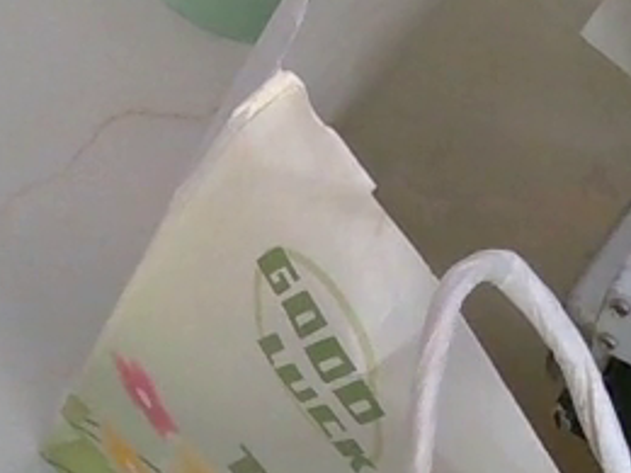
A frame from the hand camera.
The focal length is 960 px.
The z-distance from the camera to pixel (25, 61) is 40 cm.
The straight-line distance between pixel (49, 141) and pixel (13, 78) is 3 cm.
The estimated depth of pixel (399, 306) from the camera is 14 cm.
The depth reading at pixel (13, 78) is 40 cm.
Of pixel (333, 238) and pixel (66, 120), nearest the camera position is pixel (333, 238).
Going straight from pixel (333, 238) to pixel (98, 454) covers 18 cm.
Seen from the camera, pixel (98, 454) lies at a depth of 29 cm.
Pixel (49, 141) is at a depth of 39 cm.
